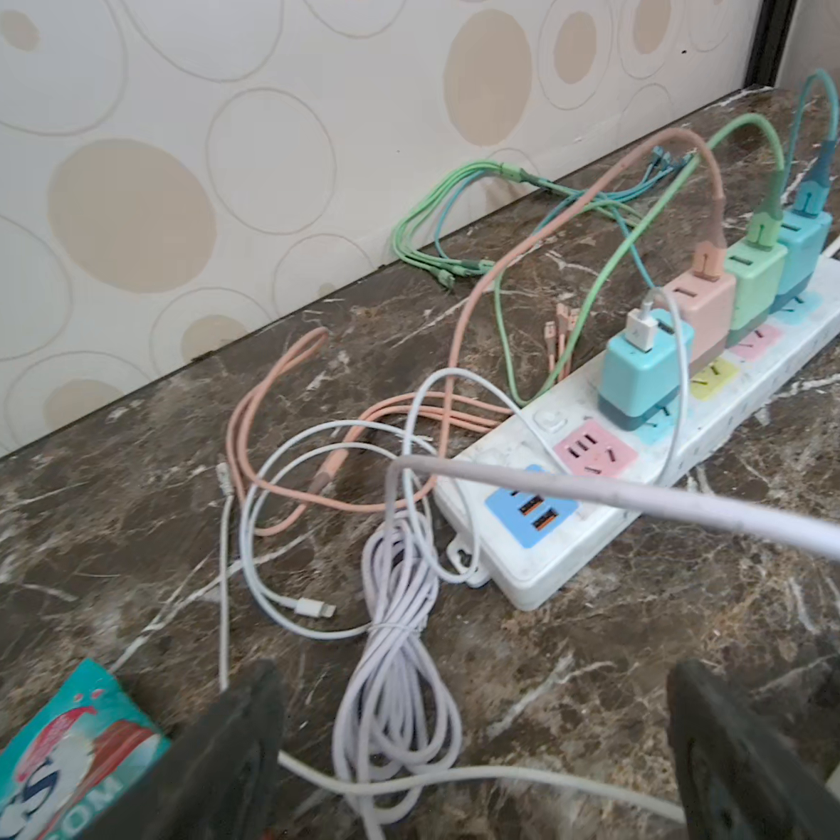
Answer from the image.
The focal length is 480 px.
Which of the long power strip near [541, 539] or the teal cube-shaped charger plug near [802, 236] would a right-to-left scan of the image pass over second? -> the long power strip
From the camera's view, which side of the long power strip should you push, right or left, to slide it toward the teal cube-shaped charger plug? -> left
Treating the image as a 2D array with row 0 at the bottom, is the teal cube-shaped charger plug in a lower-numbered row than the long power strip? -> no
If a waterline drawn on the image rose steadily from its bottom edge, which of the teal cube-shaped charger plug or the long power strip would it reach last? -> the teal cube-shaped charger plug
